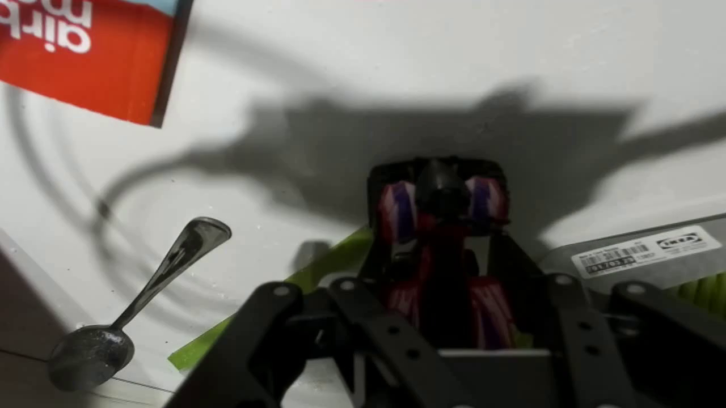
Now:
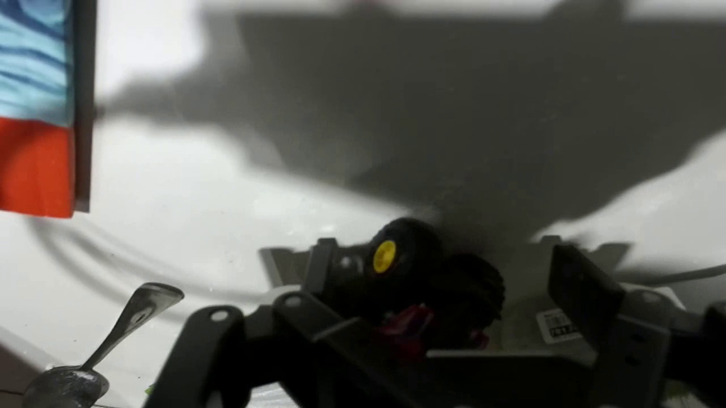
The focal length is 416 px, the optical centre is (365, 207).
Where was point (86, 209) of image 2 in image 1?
[159, 125]
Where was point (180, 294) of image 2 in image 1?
[228, 232]
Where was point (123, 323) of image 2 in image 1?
[167, 265]
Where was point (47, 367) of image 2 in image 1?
[77, 326]
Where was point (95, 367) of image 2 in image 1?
[125, 327]
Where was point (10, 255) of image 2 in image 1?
[74, 177]
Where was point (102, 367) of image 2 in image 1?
[131, 328]
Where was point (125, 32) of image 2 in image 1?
out of view
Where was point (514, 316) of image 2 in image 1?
[548, 261]
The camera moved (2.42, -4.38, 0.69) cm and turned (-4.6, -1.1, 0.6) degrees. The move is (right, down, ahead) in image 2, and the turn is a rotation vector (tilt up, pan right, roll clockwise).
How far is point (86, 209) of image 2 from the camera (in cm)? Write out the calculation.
Match in image 1: (159, 125)
Lens distortion: small
With the camera's turn undone = (159, 125) rotated by (4.6, 1.1, -0.6) degrees = (164, 93)
Disparity in y = 93 - 209 = -116 px
Pixels from centre = 93 - 207 = -114 px
Depth = (focal length * move down - pixels from centre * move ahead) / disparity = (416 * (-4.38) - (-114) * 0.69) / (-116) = (-1822.08 - (-78.66)) / (-116) = -1743.42 / (-116) = 15.0 cm
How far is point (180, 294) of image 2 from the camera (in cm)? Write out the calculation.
Match in image 1: (228, 232)
Lens distortion: small
With the camera's turn undone = (228, 232) rotated by (4.6, 1.1, -0.6) degrees = (237, 200)
Disparity in y = 200 - 294 = -94 px
Pixels from centre = 200 - 207 = -7 px
Depth = (focal length * move down - pixels from centre * move ahead) / disparity = (416 * (-4.38) - (-7) * 0.69) / (-94) = (-1822.08 - (-4.83)) / (-94) = -1817.25 / (-94) = 19.3 cm
